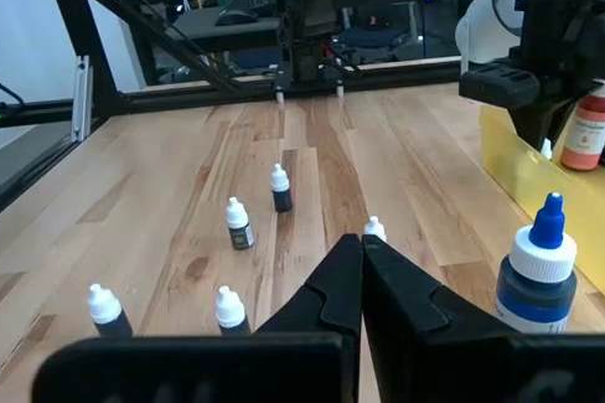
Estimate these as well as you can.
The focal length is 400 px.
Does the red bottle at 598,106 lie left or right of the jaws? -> Right!
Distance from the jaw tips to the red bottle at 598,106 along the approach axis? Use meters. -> 0.286 m along the approach axis.
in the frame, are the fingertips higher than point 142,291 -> Yes.
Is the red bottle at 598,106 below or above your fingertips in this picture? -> The red bottle at 598,106 appears above the fingertips in the picture.
